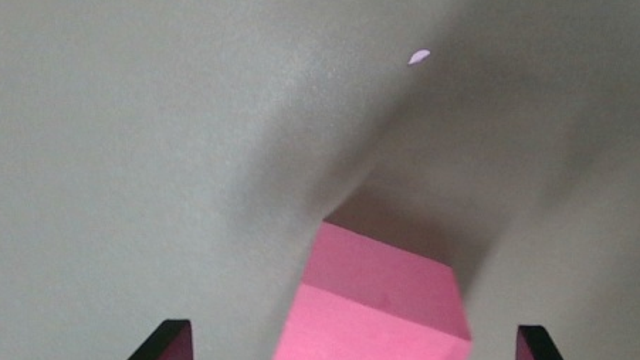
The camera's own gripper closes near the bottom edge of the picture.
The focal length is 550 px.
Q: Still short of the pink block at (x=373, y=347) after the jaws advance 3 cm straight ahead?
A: Nope
